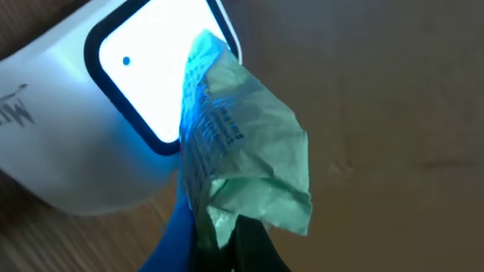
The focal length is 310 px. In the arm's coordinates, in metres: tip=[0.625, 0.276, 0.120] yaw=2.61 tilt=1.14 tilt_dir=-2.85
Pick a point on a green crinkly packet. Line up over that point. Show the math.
Green crinkly packet: pixel (250, 154)
Spot straight below the gripper: (224, 212)
Offset right in the picture ≈ -0.014 m (as if seen from straight overhead; perspective puts the point's pixel right of the landing spot)
Offset up in the picture ≈ 0.015 m
Picture right, in the arm's axes = (cos(yaw), sin(yaw)) = (cos(2.61), sin(2.61)) = (-0.862, 0.507)
Picture up, in the arm's axes = (-sin(yaw), cos(yaw)) = (-0.507, -0.862)
Move = offset right × picture right + offset up × picture up = -0.014 × (-0.862, 0.507) + 0.015 × (-0.507, -0.862) = (0.004, -0.020) m
Target = tip + move = (0.625, 0.276) + (0.004, -0.020) = (0.629, 0.256) m
Length of the move = √(0.004² + (-0.020)²) = 0.02040 m
Already lined up (within 0.02 m)? 0.02040 ≥ 0.02, so no
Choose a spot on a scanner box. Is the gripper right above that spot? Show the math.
Scanner box: pixel (66, 144)
Spot straight below the gripper: (224, 212)
Offset right in the picture ≈ -0.017 m
Offset up in the picture ≈ 0.025 m
Picture right, in the arm's axes = (cos(yaw), sin(yaw)) = (cos(2.61), sin(2.61)) = (-0.862, 0.507)
Picture up, in the arm's axes = (-sin(yaw), cos(yaw)) = (-0.507, -0.862)
Move = offset right × picture right + offset up × picture up = -0.017 × (-0.862, 0.507) + 0.025 × (-0.507, -0.862) = (0.002, -0.030) m
Target = tip + move = (0.625, 0.276) + (0.002, -0.030) = (0.627, 0.246) m
Length of the move = √(0.002² + (-0.030)²) = 0.030 m
Lined up (within 0.02 m)? 0.030 ≥ 0.02, so no
